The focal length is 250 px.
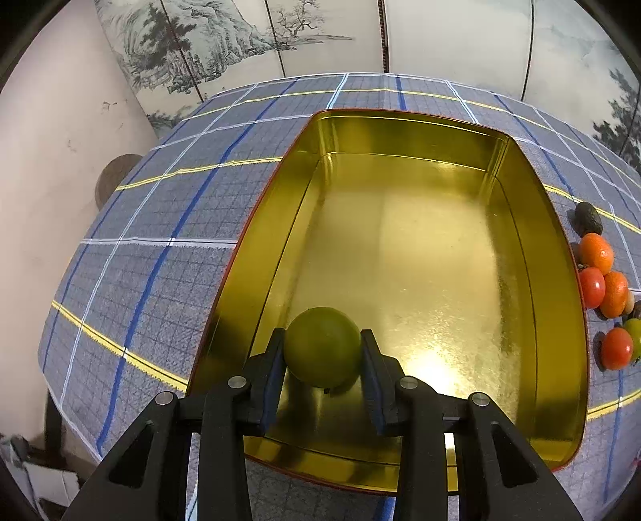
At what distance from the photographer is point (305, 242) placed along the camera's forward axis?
0.17 m

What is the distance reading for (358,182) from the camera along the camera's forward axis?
0.19 metres

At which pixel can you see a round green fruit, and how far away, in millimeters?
(322, 346), 97 millimeters

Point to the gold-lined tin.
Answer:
(533,225)

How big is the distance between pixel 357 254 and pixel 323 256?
0.072 ft

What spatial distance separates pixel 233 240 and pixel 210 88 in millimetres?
1252

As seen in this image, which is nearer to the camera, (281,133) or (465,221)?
(465,221)

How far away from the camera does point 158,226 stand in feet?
0.70

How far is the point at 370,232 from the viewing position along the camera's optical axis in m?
0.17

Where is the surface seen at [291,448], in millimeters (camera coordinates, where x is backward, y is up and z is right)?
(-104, -92, -16)

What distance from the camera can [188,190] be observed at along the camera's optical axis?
234 mm

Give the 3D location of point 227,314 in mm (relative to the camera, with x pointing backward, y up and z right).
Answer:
(-108, -20, -44)

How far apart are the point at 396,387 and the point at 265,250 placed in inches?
3.93

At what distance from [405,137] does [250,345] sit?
20.1 centimetres

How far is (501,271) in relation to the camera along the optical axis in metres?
0.14

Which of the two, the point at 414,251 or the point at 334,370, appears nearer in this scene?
the point at 334,370

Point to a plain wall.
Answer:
(48,159)

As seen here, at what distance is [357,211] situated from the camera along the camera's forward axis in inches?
6.97

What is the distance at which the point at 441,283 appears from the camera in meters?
0.14
